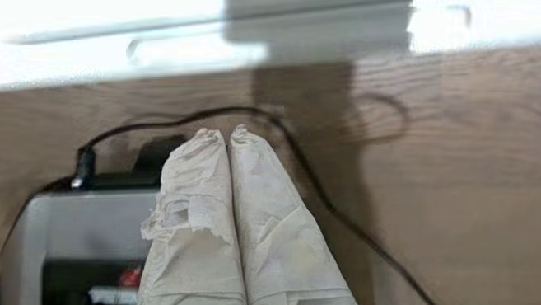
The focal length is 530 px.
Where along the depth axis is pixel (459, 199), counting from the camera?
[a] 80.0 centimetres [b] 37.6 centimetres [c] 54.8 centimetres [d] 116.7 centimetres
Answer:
[a] 80.0 centimetres
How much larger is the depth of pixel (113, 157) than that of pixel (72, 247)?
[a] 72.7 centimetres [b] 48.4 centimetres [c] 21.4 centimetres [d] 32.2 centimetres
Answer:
[c] 21.4 centimetres
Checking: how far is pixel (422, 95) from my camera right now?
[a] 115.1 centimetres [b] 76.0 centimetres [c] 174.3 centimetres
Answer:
[b] 76.0 centimetres
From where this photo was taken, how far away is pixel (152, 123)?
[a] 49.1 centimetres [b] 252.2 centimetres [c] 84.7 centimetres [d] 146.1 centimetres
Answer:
[c] 84.7 centimetres
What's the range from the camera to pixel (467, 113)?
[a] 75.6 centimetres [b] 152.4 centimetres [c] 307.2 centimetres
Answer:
[a] 75.6 centimetres
